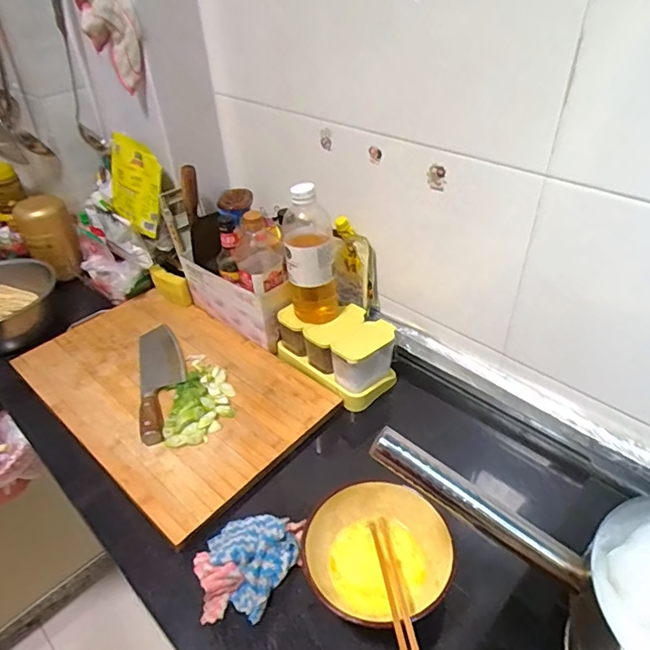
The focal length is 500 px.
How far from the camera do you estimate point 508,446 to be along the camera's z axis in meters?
0.802

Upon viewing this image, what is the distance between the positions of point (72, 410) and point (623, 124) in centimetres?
88.0

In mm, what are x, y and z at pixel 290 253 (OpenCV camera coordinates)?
(-54, -112, 784)

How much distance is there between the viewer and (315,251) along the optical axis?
2.512 ft

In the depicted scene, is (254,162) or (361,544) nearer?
(361,544)

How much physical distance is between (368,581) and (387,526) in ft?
0.260

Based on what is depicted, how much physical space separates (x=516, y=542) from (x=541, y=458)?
0.376 meters

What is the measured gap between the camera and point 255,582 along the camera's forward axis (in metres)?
0.609

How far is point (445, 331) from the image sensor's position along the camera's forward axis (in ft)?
2.837

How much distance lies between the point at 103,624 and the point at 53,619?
0.125m

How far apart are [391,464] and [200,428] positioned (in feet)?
1.348

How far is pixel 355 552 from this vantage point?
0.621 meters

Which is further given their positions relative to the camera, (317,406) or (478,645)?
(317,406)

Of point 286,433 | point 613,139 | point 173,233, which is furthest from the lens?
point 173,233

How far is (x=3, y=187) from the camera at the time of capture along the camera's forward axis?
108.1 centimetres

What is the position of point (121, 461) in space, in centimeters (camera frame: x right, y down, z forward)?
(-30.4, 20.3, 74.7)

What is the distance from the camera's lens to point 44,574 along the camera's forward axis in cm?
114.4

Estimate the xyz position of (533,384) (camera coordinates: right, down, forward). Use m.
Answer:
(0.319, 0.092, 0.770)

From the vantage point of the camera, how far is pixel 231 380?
869 millimetres

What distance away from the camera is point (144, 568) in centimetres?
63.8

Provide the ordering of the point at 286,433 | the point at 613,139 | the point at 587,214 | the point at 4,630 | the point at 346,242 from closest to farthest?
the point at 613,139 < the point at 587,214 < the point at 286,433 < the point at 346,242 < the point at 4,630

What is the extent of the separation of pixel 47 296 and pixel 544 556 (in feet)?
3.118
